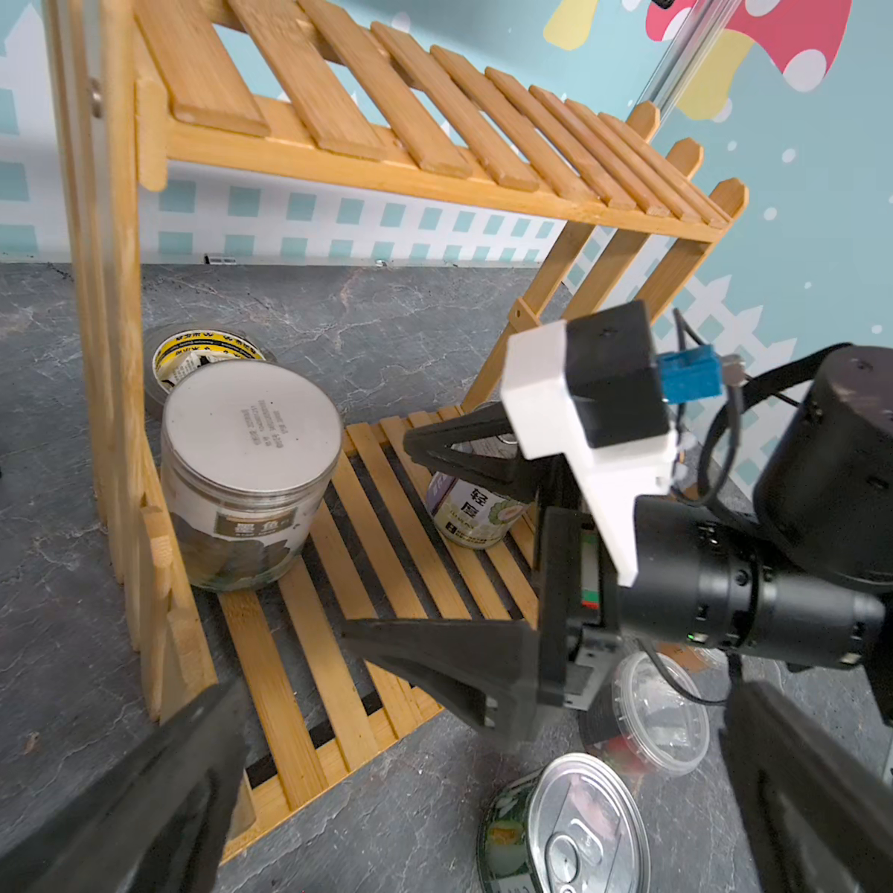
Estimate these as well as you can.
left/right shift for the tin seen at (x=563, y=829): right by 4.5 centimeters
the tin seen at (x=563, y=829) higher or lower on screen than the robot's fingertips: lower
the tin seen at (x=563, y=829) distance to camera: 26.2 centimeters
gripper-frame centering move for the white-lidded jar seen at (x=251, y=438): left by 11.2 centimeters, then down by 2.5 centimeters
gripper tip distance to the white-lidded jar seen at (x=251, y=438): 19.3 centimeters
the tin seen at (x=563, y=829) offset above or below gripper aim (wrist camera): down by 20.4 centimeters
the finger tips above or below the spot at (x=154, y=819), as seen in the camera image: above
